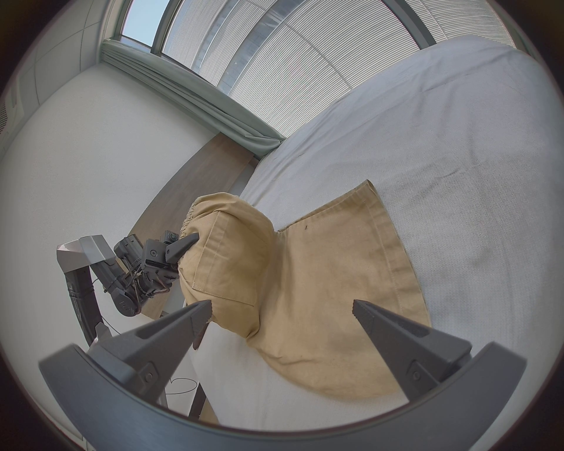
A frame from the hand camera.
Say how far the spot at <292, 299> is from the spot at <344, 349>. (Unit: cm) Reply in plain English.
It's about 11.1 centimeters.
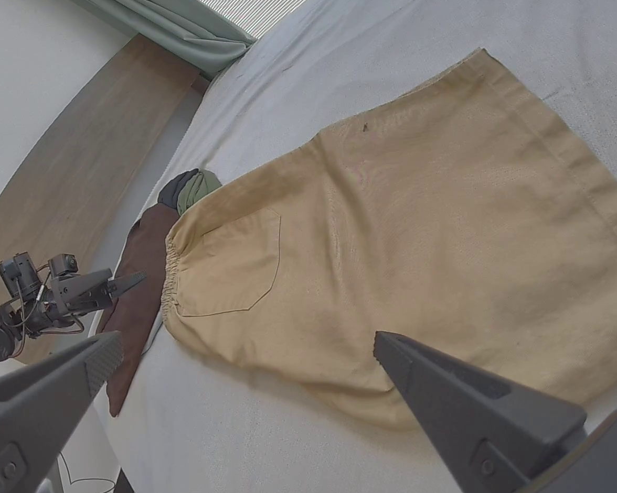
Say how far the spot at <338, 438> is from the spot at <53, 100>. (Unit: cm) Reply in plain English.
It's about 130.3 centimeters.
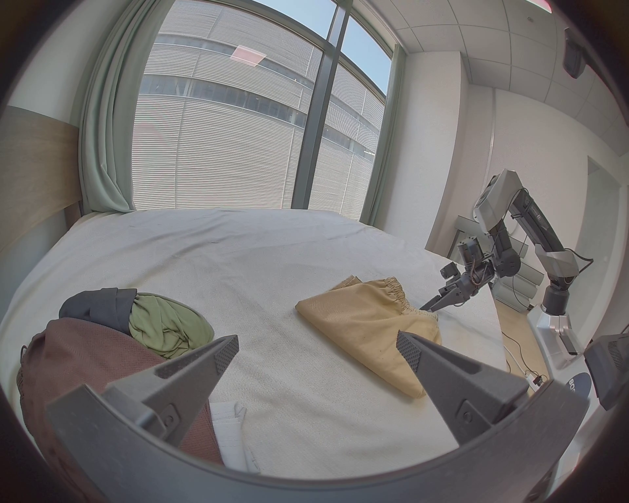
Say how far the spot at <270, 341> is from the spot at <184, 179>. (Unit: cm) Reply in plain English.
It's about 116.4 centimeters.
